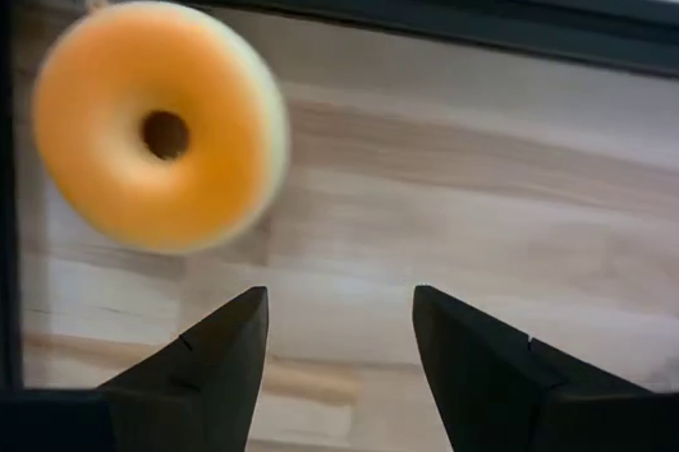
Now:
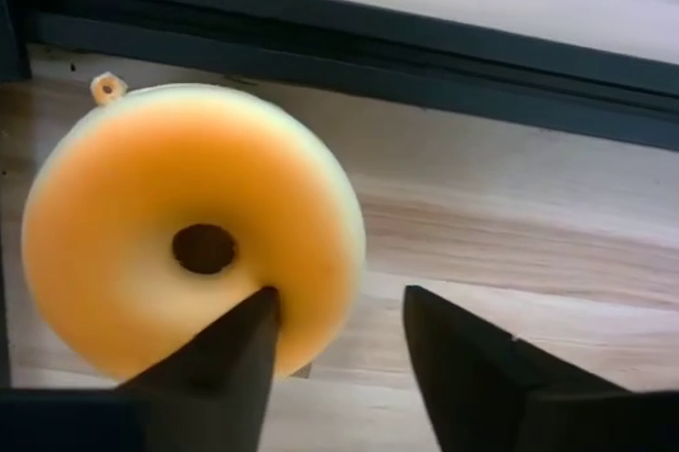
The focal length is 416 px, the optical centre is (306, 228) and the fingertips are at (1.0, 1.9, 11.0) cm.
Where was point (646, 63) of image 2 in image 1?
out of view
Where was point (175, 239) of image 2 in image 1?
[145, 121]
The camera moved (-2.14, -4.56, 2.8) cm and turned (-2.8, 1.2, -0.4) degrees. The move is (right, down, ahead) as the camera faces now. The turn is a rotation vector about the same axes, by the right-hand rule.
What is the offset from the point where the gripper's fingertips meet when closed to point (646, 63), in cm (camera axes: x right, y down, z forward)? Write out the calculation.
Same point in image 1: out of view, so can't triangulate
Estimated depth ≈ 9.5 cm
Right of the camera = (x − centre x) × depth ÷ focal length = (646 − 306) × 9.5 ÷ 416 = 7.8 cm
Down from the camera = (y − centre y) × depth ÷ focal length = (63 − 228) × 9.5 ÷ 416 = -3.8 cm
From the fingertips = (right, down, depth) − fingertips = (7.8, -3.8, 9.5) − (1.0, 1.9, 11.0) = (6.8, -5.7, -1.5) cm
Between the fingers? no
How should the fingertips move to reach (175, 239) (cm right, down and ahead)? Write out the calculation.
Same point in image 1: (145, 121)
Lens distortion: small
Without the rotation = (145, 121) rotated by (2.8, -1.2, 0.4) degrees = (133, 97)
Parallax in y = 97 − 239 = -142 px
Pixels from centre = 97 − 228 = -131 px
Depth = (focal length × move down − pixels from centre × move ahead) ÷ parallax = (416 × (-4.56) − (-131) × 2.8) ÷ (-142) = (-1896.96 − (-366.8)) ÷ (-142) = -1530.16 ÷ (-142) = 10.8 cm
Right of the camera = (x − centre x) × depth ÷ focal length = (175 − 306) × 10.8 ÷ 416 = -3.4 cm
Down from the camera = (y − centre y) × depth ÷ focal length = (239 − 228) × 10.8 ÷ 416 = 0.3 cm
From the fingertips = (right, down, depth) − fingertips = (-3.4, 0.3, 10.8) − (1.0, 1.9, 11.0) = (-4.4, -1.6, -0.2) cm
Between the fingers? maybe
